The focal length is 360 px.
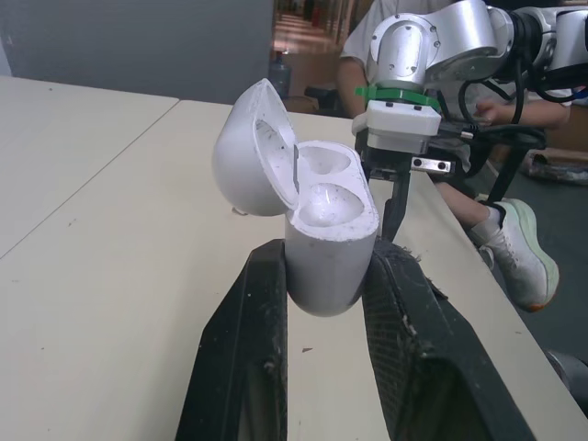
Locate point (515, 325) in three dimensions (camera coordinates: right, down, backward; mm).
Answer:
(165, 77, -270)

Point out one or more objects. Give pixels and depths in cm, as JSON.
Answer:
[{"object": "case", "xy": [322, 230], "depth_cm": 7.6}]

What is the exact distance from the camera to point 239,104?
8.8cm

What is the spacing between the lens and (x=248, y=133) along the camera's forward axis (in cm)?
7.3

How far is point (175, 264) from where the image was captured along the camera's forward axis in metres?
0.278

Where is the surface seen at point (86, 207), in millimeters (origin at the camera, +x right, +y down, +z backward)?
(-192, -14, -334)

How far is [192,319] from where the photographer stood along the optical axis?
0.774ft

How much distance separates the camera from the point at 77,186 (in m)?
0.364

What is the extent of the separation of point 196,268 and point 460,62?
0.270m

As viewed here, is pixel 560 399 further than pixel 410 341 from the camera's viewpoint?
Yes

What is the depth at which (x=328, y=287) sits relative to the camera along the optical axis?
0.267 feet

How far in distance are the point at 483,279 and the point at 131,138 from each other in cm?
43.9

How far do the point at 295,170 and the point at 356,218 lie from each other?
21mm

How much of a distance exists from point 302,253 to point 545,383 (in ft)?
0.779

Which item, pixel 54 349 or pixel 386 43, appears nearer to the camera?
pixel 54 349

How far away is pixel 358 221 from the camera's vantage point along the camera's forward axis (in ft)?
0.256

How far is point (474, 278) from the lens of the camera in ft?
1.012

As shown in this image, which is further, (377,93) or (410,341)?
(377,93)
